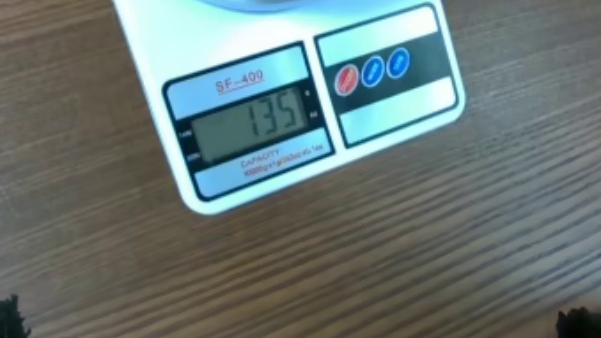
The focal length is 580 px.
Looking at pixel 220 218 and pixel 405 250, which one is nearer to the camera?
pixel 220 218

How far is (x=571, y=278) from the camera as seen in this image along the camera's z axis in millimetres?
327

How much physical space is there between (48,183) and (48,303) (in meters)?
0.051

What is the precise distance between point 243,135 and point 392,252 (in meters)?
0.099

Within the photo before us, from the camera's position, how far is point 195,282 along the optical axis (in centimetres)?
26.6

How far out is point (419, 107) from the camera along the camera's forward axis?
28.4cm

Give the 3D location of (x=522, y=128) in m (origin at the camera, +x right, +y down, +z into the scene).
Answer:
(0.124, -0.023, 0.320)

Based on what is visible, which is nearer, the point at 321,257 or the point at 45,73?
the point at 45,73

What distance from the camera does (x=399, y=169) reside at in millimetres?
297

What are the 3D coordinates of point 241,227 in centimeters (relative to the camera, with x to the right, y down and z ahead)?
(-2.7, 2.7, 27.3)

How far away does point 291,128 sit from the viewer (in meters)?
0.266

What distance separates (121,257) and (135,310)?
0.95 inches

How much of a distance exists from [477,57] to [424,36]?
0.159 feet

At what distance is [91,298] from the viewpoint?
0.253 m

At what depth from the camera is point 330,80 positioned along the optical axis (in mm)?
267

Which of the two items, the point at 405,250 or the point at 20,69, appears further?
the point at 405,250

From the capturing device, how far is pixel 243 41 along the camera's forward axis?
0.252 metres

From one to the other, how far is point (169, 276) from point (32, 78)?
10.5 cm

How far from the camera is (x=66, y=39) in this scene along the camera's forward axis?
0.252m

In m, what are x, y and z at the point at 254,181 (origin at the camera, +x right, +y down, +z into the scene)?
(-0.021, 0.005, 0.260)

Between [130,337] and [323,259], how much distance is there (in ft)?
0.311
